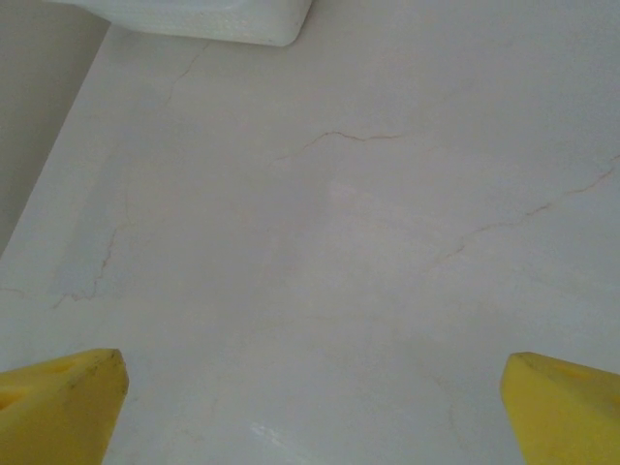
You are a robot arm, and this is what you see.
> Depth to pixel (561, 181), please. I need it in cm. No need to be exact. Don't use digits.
Twenty-seven centimetres.
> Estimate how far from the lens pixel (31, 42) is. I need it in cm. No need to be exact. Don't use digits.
Fifty-one centimetres.
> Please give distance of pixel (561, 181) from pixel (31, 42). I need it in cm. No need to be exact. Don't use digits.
Sixty-five centimetres.
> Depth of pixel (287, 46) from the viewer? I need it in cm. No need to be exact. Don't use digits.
Thirty-nine centimetres.
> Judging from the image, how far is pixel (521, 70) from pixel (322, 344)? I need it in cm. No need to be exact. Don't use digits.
Twenty-seven centimetres.
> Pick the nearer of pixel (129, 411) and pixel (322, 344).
Pixel (322, 344).
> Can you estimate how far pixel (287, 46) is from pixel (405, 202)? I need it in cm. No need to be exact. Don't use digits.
Twenty-two centimetres.
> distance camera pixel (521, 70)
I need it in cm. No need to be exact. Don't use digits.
Twenty-nine centimetres.
